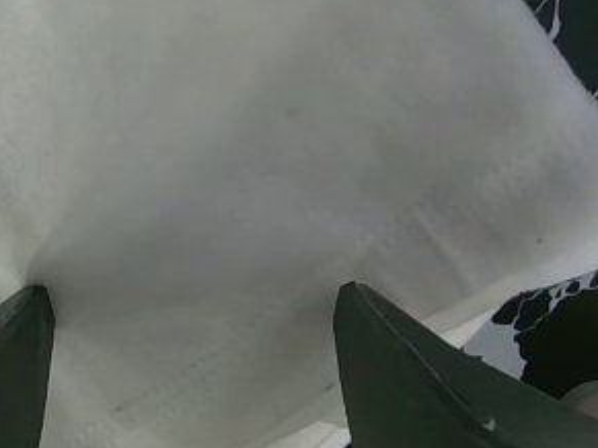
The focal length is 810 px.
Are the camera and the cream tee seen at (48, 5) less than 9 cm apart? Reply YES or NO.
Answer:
NO
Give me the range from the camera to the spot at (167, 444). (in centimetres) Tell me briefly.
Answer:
Looks like 16.5 cm.
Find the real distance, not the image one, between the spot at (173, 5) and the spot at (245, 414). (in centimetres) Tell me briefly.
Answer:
Best guess: 8.5 cm.
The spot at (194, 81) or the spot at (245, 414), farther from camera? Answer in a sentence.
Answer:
The spot at (245, 414), it's more distant.
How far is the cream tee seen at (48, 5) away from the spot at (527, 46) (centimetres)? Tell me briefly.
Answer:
Around 7.9 cm, point to point.
